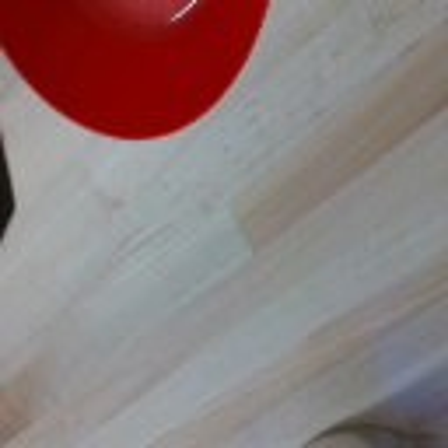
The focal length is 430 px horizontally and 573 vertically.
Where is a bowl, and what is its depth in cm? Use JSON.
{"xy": [138, 57], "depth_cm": 20.4}
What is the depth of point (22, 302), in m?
0.280
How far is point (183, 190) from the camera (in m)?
0.246
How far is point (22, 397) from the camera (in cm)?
31.8
